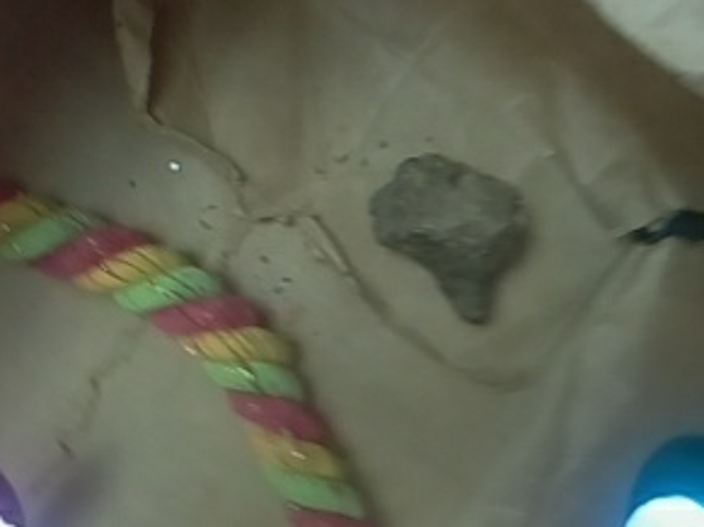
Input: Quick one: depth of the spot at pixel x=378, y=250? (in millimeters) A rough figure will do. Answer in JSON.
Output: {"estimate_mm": 204}
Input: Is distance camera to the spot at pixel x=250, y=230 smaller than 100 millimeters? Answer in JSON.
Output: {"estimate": false}
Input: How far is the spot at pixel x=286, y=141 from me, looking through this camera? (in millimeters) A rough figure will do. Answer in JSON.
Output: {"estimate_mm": 200}
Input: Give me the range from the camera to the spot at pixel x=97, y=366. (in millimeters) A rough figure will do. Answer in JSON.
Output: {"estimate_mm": 189}
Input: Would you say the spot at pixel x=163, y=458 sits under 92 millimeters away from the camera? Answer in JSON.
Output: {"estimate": false}
